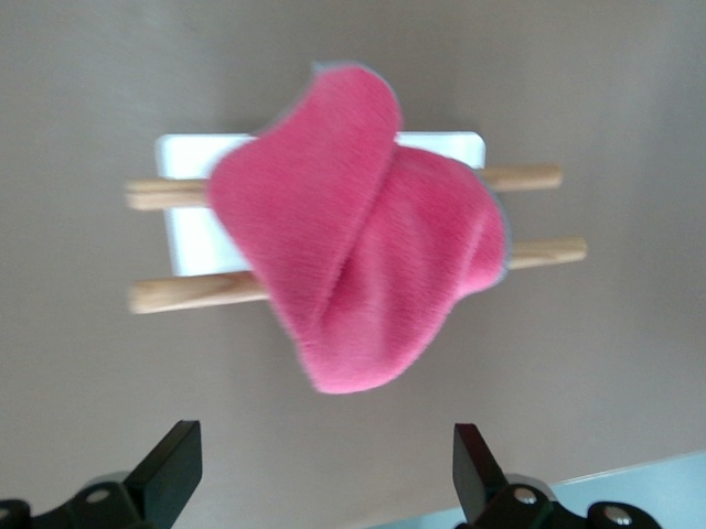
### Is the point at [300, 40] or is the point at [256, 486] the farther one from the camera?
the point at [256, 486]

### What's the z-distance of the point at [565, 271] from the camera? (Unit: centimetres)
40.0 cm

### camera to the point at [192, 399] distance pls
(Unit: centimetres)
33.9 cm

